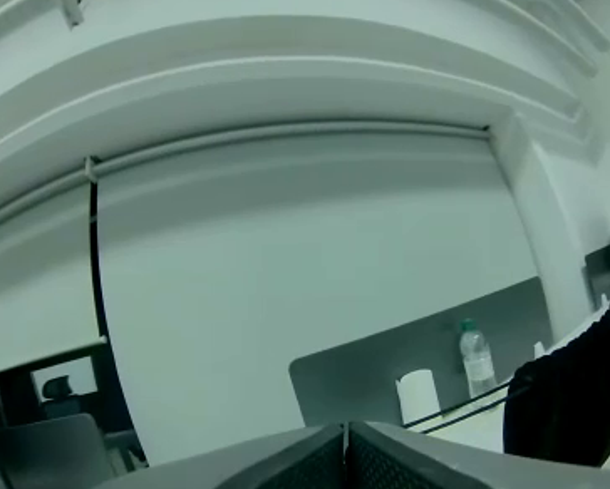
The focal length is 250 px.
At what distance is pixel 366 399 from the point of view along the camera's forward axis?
0.427 meters

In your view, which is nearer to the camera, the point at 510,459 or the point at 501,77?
the point at 510,459

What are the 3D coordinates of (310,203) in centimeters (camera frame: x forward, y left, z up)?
(85.8, -1.8, 13.7)

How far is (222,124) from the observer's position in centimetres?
89.0

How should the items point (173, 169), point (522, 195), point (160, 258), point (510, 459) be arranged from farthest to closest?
point (522, 195), point (173, 169), point (160, 258), point (510, 459)

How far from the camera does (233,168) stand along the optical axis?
0.872m

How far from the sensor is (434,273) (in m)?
0.830

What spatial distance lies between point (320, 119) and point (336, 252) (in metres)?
0.535

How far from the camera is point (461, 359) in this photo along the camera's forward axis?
0.475m

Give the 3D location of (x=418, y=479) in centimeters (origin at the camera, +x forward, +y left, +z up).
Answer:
(4.7, -3.0, -6.5)

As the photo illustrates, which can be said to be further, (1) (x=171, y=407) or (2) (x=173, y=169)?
(2) (x=173, y=169)

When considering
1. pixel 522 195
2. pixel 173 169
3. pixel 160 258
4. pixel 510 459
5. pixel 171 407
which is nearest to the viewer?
pixel 510 459

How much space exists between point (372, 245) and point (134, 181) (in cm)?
83.5

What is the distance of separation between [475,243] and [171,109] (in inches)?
47.04

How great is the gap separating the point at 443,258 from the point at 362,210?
0.352 meters

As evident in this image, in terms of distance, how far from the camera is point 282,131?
36.30 inches

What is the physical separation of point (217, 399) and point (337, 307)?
445 mm

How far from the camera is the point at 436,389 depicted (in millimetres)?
447

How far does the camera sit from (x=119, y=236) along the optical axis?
75.6cm

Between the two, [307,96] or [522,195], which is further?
[522,195]

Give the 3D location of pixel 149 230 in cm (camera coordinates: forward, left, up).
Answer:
(77.3, 48.7, 5.8)

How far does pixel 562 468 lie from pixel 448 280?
3.012 ft

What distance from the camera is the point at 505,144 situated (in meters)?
1.058
